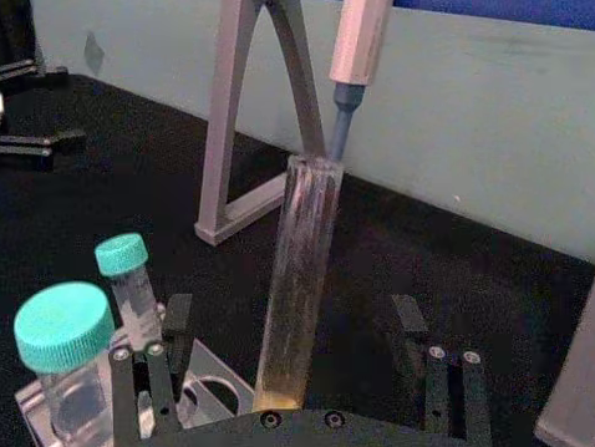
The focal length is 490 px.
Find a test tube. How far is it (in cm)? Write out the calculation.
Location: (306, 219)
Edges: (272, 281), (321, 289)
Size in pixels = √((321 − 272)² + (289 − 281)²) = 50 px
True size ≈ 1.7 cm
Distance = focal length × true size ÷ size in pixels = 490 × 1.7 ÷ 50 = 16.7 cm
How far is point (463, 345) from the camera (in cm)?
31.9
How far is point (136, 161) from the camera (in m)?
0.57
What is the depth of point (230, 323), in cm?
34.4
